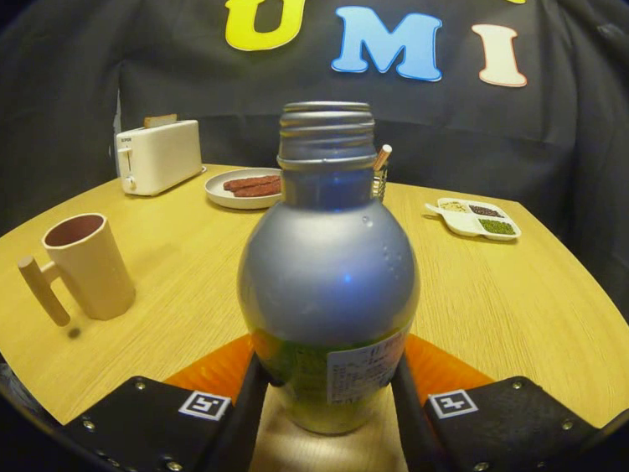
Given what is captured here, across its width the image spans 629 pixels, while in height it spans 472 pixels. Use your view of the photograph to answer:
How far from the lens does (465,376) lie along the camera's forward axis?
8.7 cm

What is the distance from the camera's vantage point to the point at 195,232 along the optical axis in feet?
1.31

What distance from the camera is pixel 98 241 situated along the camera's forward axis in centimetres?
19.6

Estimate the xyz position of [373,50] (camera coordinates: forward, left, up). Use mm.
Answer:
(601, -158, 608)

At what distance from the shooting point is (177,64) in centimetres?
74.2

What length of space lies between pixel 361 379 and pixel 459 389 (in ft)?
0.13

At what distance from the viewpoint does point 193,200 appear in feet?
1.73

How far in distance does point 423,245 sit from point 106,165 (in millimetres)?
1269

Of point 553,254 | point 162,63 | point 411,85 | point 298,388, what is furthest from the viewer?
point 162,63

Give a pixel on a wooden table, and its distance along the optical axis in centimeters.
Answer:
(511, 306), 24.1 centimeters

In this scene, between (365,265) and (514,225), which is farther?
(514,225)

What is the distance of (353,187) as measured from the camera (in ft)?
0.25

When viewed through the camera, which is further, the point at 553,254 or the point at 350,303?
the point at 553,254

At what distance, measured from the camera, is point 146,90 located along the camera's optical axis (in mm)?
817

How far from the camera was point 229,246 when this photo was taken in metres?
0.36

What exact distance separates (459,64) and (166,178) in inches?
33.95

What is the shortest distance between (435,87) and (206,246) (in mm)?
731

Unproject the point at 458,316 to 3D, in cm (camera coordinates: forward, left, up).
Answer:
(24.2, -14.5, -9.6)
